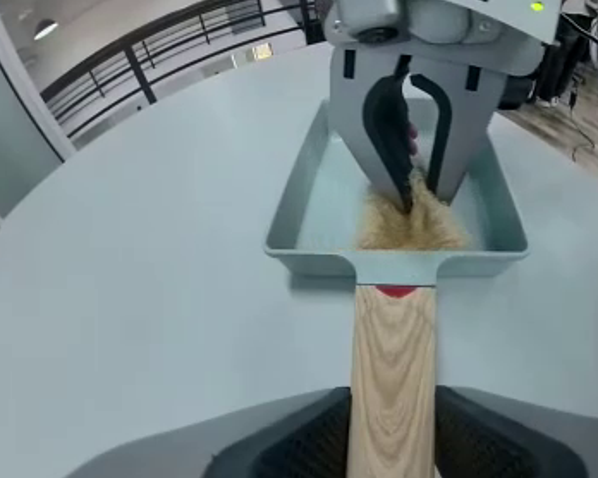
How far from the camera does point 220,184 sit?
11.42 inches

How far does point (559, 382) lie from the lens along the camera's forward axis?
89 mm

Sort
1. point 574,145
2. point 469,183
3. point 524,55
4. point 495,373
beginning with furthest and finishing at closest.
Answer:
1. point 574,145
2. point 469,183
3. point 495,373
4. point 524,55

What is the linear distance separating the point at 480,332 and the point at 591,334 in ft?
0.29

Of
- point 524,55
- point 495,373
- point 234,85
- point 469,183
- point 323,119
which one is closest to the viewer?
point 524,55

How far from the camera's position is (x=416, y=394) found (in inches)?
3.26

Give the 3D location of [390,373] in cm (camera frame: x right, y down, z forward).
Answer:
(3.4, 5.4, 9.0)

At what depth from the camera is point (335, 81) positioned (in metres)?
0.13

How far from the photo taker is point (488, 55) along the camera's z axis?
3.21 inches

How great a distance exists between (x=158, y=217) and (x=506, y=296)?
0.34 metres

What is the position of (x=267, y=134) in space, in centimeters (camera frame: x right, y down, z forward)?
(-4.4, -13.0, 33.2)

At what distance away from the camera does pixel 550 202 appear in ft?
0.53

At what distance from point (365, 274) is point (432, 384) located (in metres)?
0.06

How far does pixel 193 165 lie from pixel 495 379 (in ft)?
1.23

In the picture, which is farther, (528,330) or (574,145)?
(574,145)

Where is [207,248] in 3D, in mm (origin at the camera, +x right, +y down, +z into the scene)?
(-81, 8, 237)

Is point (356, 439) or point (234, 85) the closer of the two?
point (356, 439)

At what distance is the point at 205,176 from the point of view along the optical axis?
31.0 cm

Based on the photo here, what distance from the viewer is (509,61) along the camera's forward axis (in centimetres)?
7.7

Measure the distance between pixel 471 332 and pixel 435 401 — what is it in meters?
0.07

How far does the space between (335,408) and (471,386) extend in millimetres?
92

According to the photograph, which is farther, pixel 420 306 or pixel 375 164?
pixel 375 164

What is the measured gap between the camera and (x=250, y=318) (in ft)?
0.60
